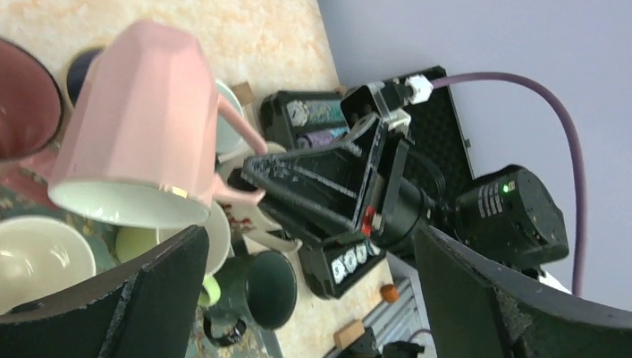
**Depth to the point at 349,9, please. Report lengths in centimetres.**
~88.6 centimetres.

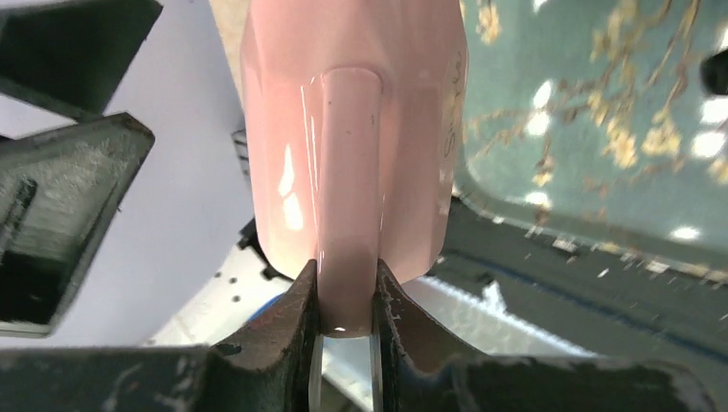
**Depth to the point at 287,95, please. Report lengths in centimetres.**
~12.3 centimetres.

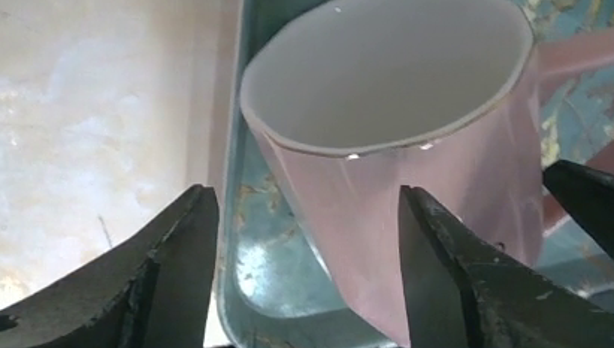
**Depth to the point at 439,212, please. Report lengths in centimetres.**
~12.4 centimetres.

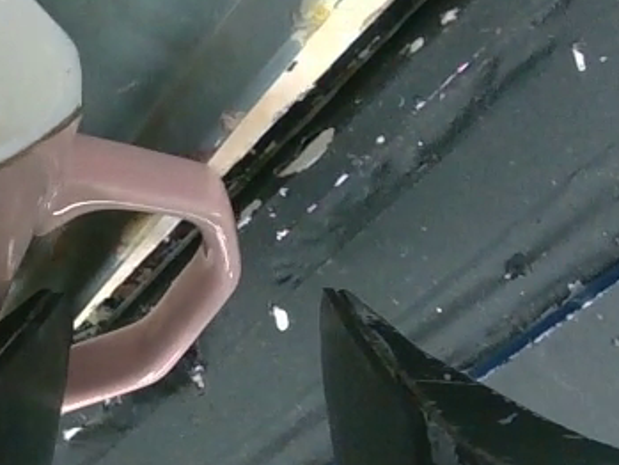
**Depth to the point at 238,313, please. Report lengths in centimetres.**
~17.0 centimetres.

